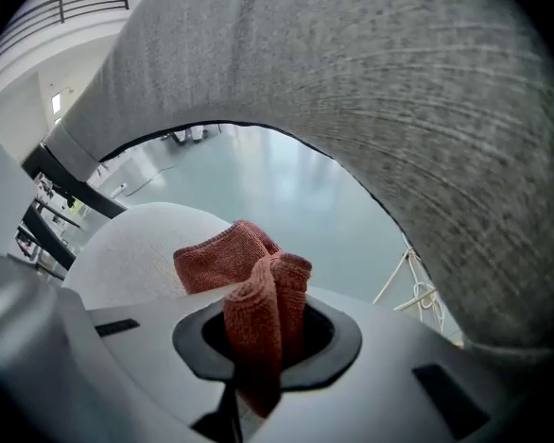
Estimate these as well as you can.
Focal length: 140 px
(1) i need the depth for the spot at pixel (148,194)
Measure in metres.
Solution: ~0.939 metres.
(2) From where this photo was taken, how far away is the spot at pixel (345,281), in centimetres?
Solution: ~51.2 centimetres.
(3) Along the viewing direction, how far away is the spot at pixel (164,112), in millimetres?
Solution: ~122 millimetres.
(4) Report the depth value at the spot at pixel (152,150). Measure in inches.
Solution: ~63.0 inches.
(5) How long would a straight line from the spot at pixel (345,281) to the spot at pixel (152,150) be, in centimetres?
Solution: ~274.5 centimetres.
